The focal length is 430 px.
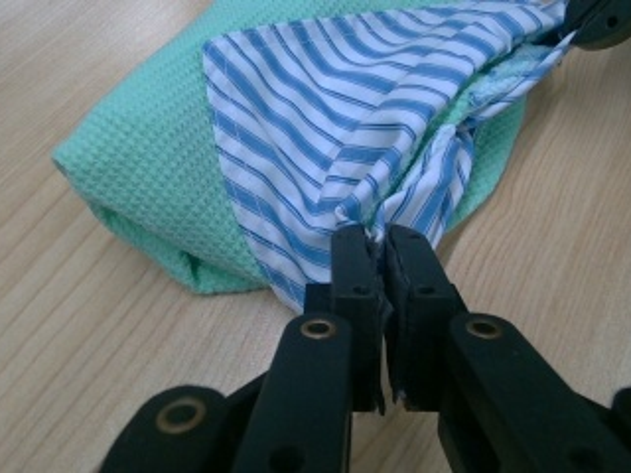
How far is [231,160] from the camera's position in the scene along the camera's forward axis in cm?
13.3

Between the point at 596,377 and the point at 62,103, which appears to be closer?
the point at 596,377

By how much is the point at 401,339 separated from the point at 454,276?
0.059m

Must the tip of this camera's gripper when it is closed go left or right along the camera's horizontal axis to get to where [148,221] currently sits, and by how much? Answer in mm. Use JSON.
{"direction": "left", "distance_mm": 62}

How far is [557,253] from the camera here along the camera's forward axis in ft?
0.430

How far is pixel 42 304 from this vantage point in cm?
13.8

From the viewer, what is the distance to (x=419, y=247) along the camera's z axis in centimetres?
9.0

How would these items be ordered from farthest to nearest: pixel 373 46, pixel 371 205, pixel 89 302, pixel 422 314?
pixel 373 46
pixel 89 302
pixel 371 205
pixel 422 314

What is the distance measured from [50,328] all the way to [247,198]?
0.241 feet

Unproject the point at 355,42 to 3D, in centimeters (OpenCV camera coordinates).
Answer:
(1.5, -7.2, 15.8)

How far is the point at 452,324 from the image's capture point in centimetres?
7.1

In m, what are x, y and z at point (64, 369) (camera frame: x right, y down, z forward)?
(-0.074, 0.039, 0.128)

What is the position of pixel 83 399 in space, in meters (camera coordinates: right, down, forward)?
(-0.066, 0.047, 0.124)

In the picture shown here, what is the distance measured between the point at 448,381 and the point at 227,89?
0.362 ft

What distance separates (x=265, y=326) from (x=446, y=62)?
9.8 cm

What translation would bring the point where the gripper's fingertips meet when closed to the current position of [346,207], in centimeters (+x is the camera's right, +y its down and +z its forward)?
(-0.5, -1.5, 0.0)

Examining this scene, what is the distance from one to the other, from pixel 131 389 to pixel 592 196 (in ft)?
0.514

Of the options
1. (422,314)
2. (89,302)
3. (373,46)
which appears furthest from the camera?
(373,46)

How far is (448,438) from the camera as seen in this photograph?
0.071m

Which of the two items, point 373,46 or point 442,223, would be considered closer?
point 442,223

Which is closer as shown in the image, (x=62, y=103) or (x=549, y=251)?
(x=549, y=251)

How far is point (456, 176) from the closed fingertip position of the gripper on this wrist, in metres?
0.036

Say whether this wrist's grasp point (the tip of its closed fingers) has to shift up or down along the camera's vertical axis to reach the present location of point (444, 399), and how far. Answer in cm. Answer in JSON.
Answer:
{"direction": "down", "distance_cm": 2.2}

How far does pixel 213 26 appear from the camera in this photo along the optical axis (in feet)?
0.501

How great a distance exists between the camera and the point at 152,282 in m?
0.138

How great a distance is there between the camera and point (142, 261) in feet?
0.464
